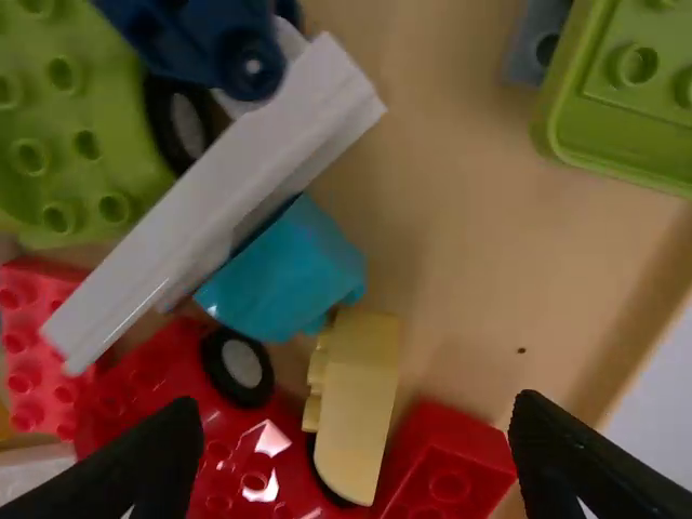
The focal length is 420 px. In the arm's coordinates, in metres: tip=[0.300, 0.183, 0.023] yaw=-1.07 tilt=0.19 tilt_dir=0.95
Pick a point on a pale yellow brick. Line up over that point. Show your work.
Pale yellow brick: at (362, 401)
Where the gripper would land: (361, 381)
Error right in the image ≈ 0.000 m
Error up in the image ≈ -0.006 m
Image right, in the arm's axes = (cos(yaw), sin(yaw)) = (cos(-1.07), sin(-1.07)) = (0.480, -0.877)
Image up, in the arm's axes = (-sin(yaw), cos(yaw)) = (0.877, 0.480)
Move = error right * image right + error up * image up = 0.000 * (0.480, -0.877) + (-0.006) * (0.877, 0.480) = (-0.005, -0.003) m
Goal = tip + move = (0.300, 0.183) + (-0.005, -0.003) = (0.295, 0.180) m
Distance to move = sqrt((-0.005)^2 + (-0.003)^2) = 0.006 m
Lined up before moving (within 0.02 m)? 0.006 < 0.02, so yes
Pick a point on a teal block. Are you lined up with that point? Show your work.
Teal block: at (283, 271)
Where the gripper would land: (361, 381)
Error right in the image ≈ -0.020 m
Error up in the image ≈ 0.028 m
Image right, in the arm's axes = (cos(yaw), sin(yaw)) = (cos(-1.07), sin(-1.07)) = (0.480, -0.877)
Image up, in the arm's axes = (-sin(yaw), cos(yaw)) = (0.877, 0.480)
Move = error right * image right + error up * image up = -0.020 * (0.480, -0.877) + 0.028 * (0.877, 0.480) = (0.015, 0.031) m
Goal = tip + move = (0.300, 0.183) + (0.015, 0.031) = (0.315, 0.214) m
Distance to move = sqrt(0.015^2 + 0.031^2) = 0.034 m
Lined up (within 0.02 m)? 0.034 >= 0.02, so no
